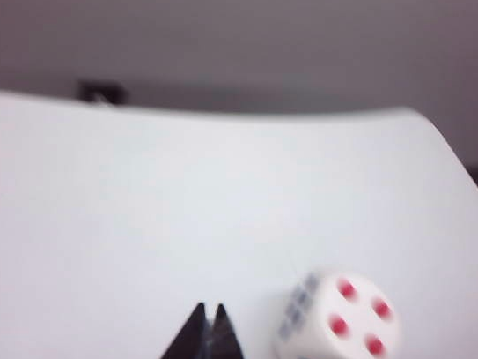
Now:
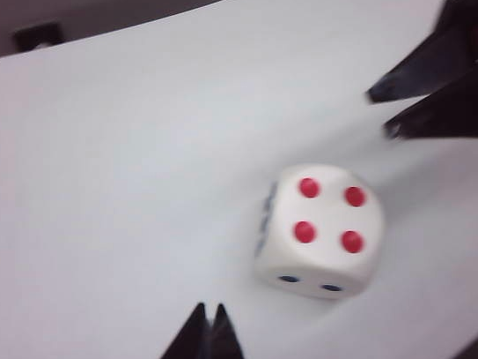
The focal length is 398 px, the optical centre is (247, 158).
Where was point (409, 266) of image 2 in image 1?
out of view
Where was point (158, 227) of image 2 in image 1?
[196, 287]
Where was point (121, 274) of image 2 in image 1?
[157, 320]
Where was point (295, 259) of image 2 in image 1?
[327, 348]
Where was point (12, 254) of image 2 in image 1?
[70, 273]
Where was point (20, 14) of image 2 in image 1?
[93, 67]
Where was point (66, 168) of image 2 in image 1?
[132, 212]
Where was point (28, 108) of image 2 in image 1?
[113, 151]
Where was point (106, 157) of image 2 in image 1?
[166, 212]
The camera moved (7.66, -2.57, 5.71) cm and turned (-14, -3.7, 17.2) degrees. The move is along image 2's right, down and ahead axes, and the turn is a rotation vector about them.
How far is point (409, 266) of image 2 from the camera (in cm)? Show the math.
Match in image 1: out of view, so can't triangulate
Estimated depth ≈ 35.0 cm
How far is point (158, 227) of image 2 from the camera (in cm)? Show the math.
Match in image 1: (196, 287)
Lens distortion: small
With the camera's turn undone = (196, 287) rotated by (14, 3.7, -17.2) degrees = (248, 192)
Parallax in x = 248 - 158 = 90 px
Pixels from centre = 248 - 247 = 1 px
Depth = (focal length × move right - pixels from centre × move ahead) / parallax = (398 × 7.66 - 1 × 5.71) / 90 = (3048.68 - 5.71) / 90 = 3042.97 / 90 = 33.8 cm
